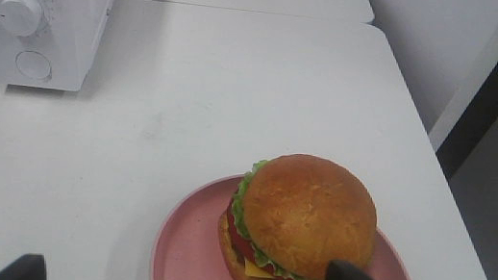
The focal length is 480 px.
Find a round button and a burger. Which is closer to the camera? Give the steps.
Round button: pixel (33, 63), depth ≈ 49.4 cm
Burger: pixel (300, 213), depth ≈ 32.8 cm
Compare the depths: 32.8 < 49.4
Closer to the camera: burger
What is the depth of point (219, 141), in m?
0.501
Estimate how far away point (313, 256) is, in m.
0.326
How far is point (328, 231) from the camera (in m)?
0.323
